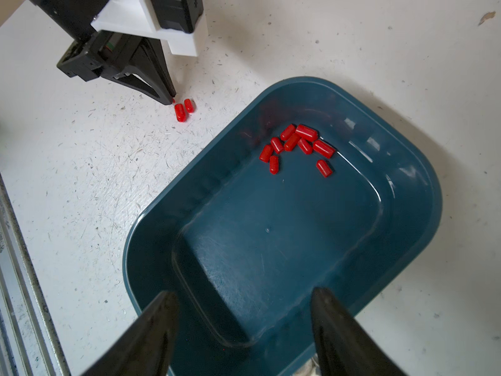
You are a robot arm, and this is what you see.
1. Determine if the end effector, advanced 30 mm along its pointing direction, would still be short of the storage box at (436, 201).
yep
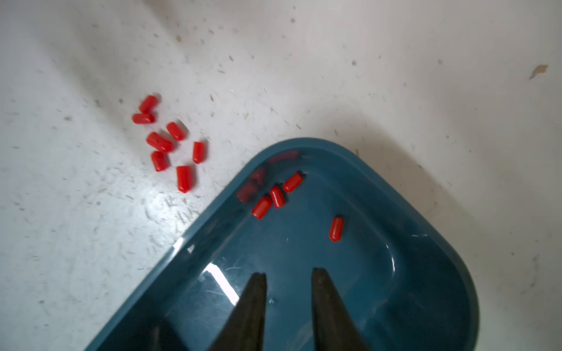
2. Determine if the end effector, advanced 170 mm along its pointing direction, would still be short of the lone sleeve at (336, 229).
nope
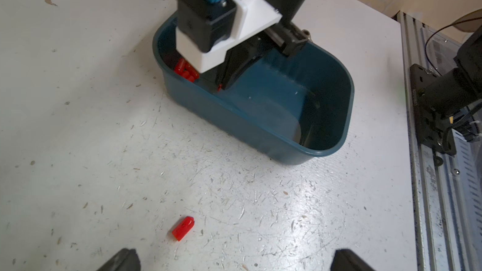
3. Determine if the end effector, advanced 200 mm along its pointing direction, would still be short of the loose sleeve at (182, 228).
nope
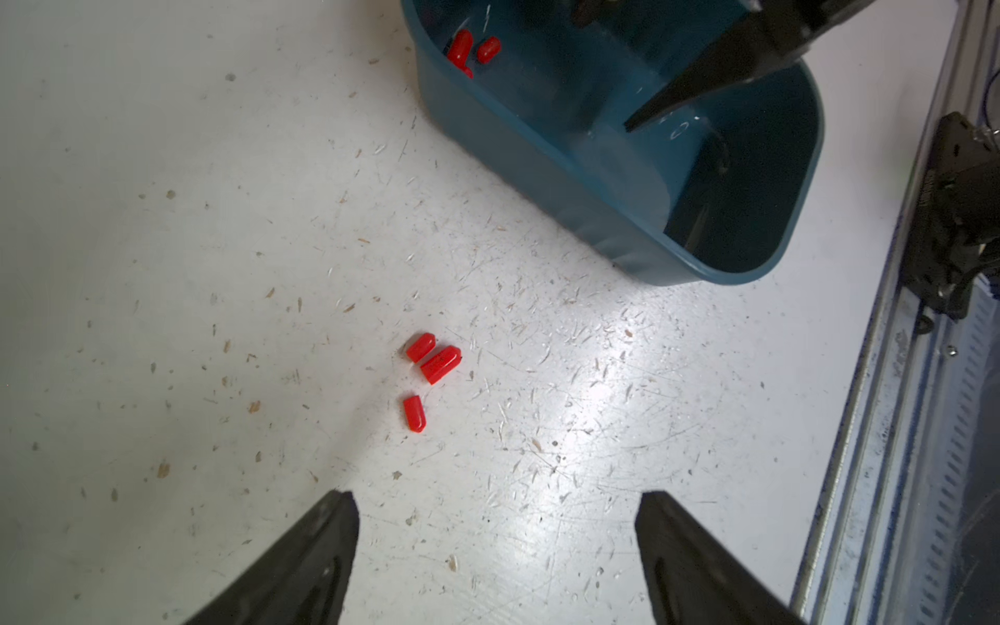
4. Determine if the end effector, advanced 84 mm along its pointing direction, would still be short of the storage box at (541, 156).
yep
